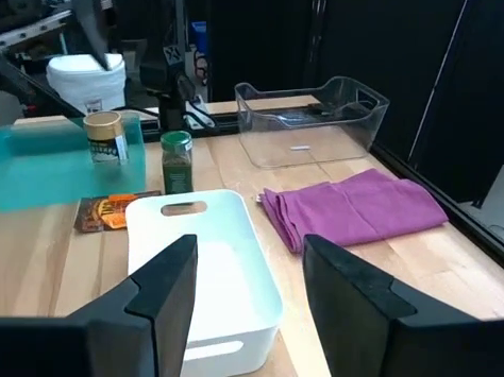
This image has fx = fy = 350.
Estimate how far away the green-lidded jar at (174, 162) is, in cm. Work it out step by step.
Actual size: about 4.2 cm
Opposite edges: (162, 162), (192, 162)
Size in pixels = 192 - 162 = 30 px
Depth = focal length * actual size / size in pixels = 350 * 4.2 / 30 = 49.0 cm
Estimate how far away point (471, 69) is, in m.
1.405
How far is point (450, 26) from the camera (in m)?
1.300
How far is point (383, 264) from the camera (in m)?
0.431
